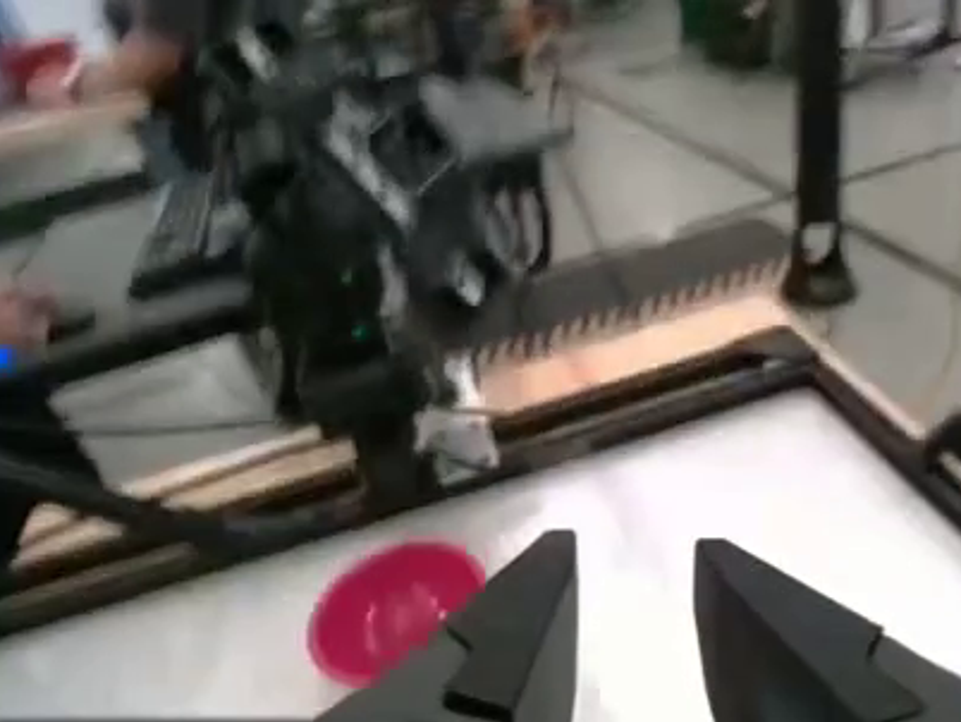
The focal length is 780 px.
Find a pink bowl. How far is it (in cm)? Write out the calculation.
Pixel: (383, 608)
Opposite edges: (314, 661), (461, 551)
Apparent size = √((461 - 314)² + (661 - 551)²) = 184 px
True size ≈ 12.2 cm
Distance from the camera = focal length · true size / apparent size = 780 · 12.2 / 184 = 51.7 cm
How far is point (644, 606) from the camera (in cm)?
52.1
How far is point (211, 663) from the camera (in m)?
0.55
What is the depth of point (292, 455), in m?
0.67
